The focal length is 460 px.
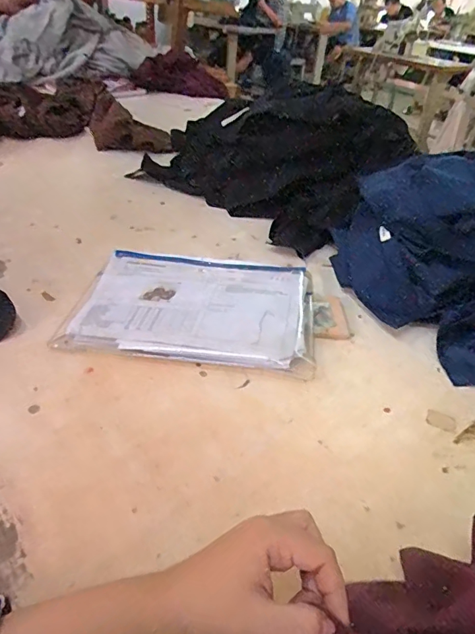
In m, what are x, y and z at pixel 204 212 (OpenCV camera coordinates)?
(-0.069, -0.215, 0.941)

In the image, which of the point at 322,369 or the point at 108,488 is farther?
the point at 322,369

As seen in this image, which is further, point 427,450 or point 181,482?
point 427,450

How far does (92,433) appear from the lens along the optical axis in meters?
0.459

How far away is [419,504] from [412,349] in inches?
9.38

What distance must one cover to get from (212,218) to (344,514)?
64.8cm

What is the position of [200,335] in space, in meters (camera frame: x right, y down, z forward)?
(-0.047, 0.023, 0.587)

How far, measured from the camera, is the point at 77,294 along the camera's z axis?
0.663 metres

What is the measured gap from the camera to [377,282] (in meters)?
0.704

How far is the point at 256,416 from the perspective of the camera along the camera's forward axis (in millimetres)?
502

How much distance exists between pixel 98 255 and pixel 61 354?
25.2cm

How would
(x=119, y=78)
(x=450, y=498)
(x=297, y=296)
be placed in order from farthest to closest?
(x=119, y=78), (x=297, y=296), (x=450, y=498)

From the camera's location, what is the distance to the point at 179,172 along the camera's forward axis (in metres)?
1.027

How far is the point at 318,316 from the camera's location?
0.651 metres

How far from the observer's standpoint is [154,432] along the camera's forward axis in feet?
1.523

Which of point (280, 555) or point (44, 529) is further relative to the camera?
point (44, 529)

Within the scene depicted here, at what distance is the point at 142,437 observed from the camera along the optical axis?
1.502 ft

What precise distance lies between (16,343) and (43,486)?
22.0 centimetres

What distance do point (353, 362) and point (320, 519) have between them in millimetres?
226

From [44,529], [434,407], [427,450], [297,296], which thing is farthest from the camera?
[297,296]

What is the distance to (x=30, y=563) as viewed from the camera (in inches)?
14.41

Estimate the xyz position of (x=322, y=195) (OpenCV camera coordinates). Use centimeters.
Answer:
(16.4, -23.3, 87.7)

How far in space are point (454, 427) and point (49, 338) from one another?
0.498m
